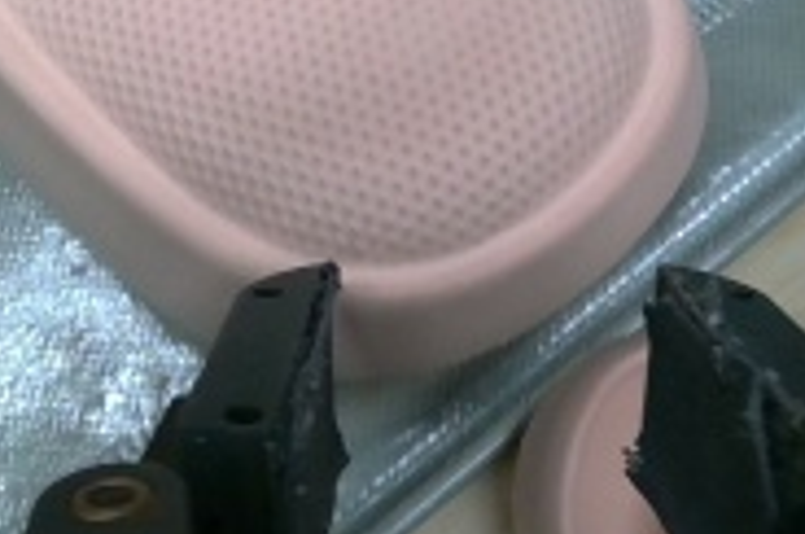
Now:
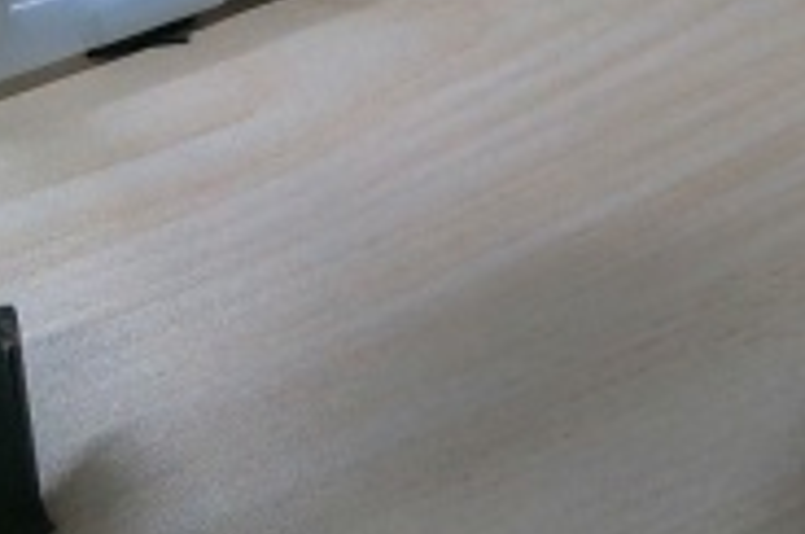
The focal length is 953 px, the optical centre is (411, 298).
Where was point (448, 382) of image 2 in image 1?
out of view
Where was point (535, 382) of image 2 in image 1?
out of view
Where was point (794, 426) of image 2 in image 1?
out of view
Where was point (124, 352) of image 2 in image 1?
out of view
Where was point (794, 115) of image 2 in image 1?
out of view
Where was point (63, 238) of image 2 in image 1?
out of view
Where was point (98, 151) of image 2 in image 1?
out of view
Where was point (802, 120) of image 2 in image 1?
out of view
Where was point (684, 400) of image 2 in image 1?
out of view
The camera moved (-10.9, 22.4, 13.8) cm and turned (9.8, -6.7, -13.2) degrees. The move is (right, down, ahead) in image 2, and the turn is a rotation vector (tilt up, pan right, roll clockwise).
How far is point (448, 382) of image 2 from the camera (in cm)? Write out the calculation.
Same point in image 1: out of view, so can't triangulate
Depth by eye ~ 10.4 cm
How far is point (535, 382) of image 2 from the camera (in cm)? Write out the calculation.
Same point in image 1: out of view, so can't triangulate
Depth by eye ~ 10.4 cm
